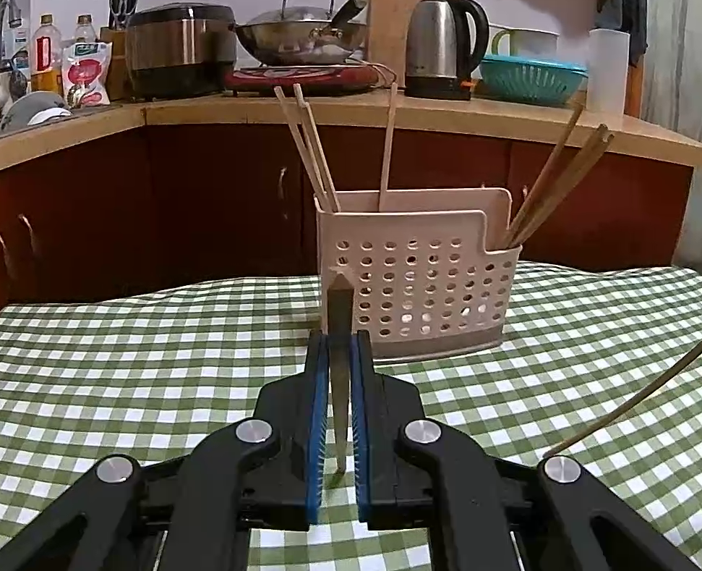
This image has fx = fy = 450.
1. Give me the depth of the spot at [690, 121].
115.4 centimeters
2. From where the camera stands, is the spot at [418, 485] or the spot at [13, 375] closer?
The spot at [418, 485]
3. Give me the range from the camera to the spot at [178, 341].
41.8 centimeters
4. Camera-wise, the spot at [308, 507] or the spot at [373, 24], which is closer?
The spot at [308, 507]
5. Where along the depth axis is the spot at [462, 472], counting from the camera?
7.0 centimeters
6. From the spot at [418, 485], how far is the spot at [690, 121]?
171.0 centimeters
